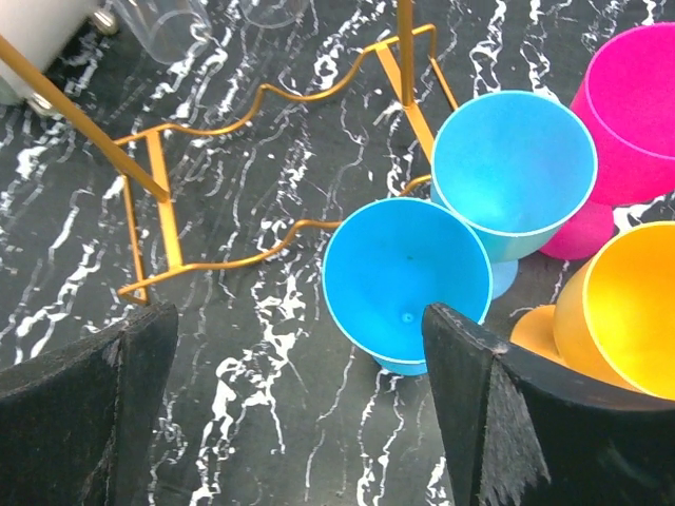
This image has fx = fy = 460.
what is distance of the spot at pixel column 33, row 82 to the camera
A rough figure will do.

0.26 m or so.

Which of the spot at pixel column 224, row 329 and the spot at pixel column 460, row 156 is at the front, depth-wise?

I'd say the spot at pixel column 460, row 156.

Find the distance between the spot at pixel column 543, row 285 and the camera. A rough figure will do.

Approximately 0.38 m.

